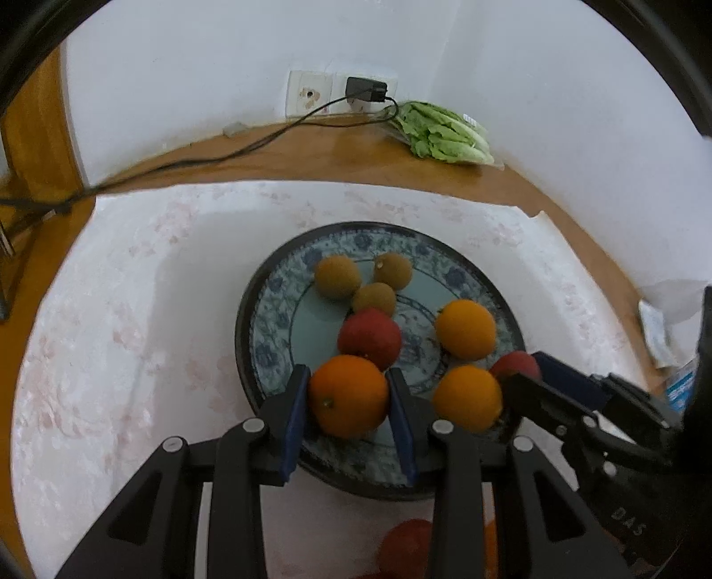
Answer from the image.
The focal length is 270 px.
### How far away does point (295,124) sit from the point where this was shot, in cm? Answer in JSON.
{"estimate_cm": 31.4}

### How far into the scene is point (223,323), counting from the camera, in cm? Answer in JSON.
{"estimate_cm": 14.4}

### Estimate the camera's range to point (491,226). (in cm) Answer in JSON.
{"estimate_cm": 26.4}

### Which is further off, point (561,283) or point (489,474)? Answer in JSON.
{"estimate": "point (561,283)"}

### Figure out whether point (301,428) or point (515,146) is nearer the camera. Answer in JSON.
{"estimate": "point (301,428)"}

### Please determine how far apart point (491,226) and point (515,146) are. (in cm) Answer in JSON.
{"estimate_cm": 40.7}

